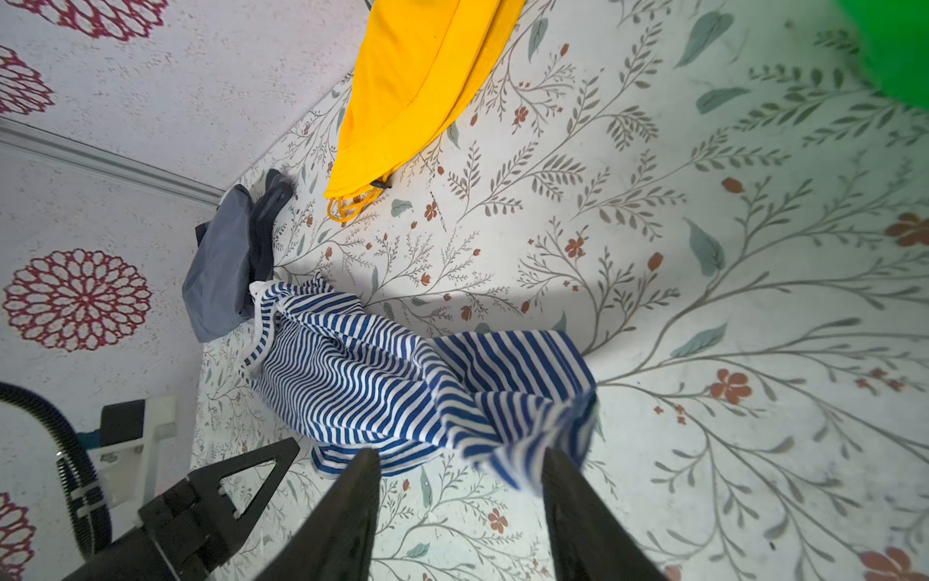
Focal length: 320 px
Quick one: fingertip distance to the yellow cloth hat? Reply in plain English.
Distance from the fingertips to the yellow cloth hat: 34.8 cm.
